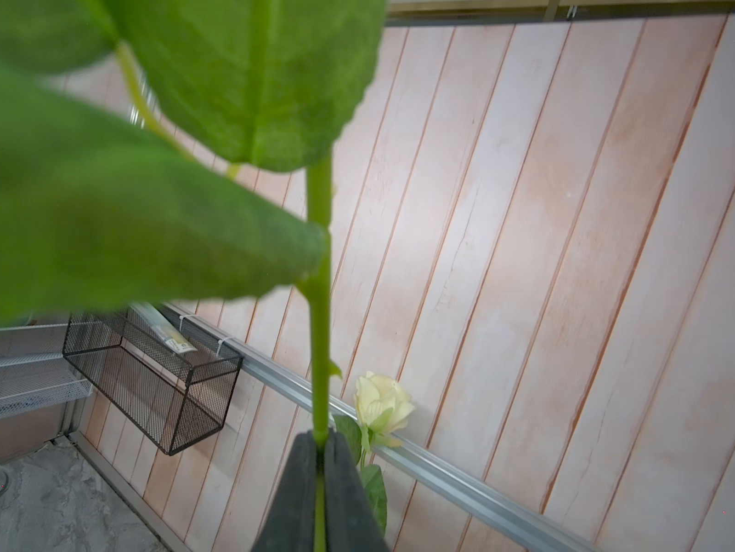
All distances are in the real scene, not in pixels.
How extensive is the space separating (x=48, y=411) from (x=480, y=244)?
0.933 m

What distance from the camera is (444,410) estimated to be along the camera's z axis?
0.461 metres

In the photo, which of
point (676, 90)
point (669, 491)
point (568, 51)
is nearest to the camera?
point (669, 491)

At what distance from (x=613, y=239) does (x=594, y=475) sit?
0.834 feet

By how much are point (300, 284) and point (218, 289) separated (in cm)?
2.4

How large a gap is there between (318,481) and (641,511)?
46.8 cm

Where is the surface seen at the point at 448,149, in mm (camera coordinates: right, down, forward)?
(118, -180, 490)

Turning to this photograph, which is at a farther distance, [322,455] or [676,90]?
[676,90]

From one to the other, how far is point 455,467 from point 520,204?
1.128 feet

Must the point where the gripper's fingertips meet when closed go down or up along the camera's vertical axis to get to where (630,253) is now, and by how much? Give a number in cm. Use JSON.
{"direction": "up", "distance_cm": 7.4}

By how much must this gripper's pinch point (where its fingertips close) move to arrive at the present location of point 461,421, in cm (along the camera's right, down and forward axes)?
(14.0, 13.8, 35.8)

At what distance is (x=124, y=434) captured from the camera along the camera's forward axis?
656 mm

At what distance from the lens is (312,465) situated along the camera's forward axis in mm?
76

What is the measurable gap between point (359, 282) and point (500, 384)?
0.240 meters

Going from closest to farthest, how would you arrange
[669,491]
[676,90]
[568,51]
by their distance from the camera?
[669,491] < [676,90] < [568,51]

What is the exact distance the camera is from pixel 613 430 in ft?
1.299

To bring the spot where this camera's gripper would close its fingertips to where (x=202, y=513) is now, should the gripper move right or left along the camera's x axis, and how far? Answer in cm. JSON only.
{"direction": "left", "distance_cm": 31.9}

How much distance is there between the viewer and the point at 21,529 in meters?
0.451

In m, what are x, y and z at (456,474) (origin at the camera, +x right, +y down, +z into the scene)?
(0.114, 0.247, 0.438)

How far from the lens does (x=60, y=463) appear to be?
0.578 m

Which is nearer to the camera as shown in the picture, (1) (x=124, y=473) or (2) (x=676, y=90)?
(2) (x=676, y=90)

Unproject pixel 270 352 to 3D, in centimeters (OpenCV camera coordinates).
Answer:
(-19.0, 13.7, 57.3)

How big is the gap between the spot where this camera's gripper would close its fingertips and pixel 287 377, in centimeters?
45.3

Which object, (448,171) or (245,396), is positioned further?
(245,396)

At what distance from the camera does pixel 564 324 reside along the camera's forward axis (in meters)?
0.420

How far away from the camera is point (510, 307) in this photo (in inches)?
17.49

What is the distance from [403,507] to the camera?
46.5 centimetres
